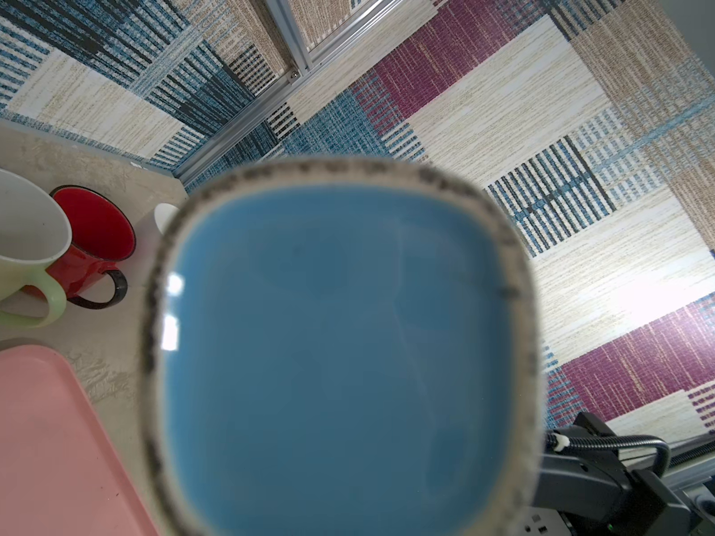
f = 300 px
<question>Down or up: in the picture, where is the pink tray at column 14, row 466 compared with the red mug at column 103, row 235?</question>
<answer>down</answer>
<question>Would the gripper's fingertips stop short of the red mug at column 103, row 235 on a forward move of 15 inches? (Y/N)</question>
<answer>N</answer>
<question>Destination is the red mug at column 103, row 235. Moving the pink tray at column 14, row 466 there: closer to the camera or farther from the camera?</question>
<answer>farther</answer>
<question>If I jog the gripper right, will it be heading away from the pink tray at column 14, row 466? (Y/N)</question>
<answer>Y</answer>
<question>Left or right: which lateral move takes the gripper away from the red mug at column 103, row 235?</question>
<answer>right</answer>
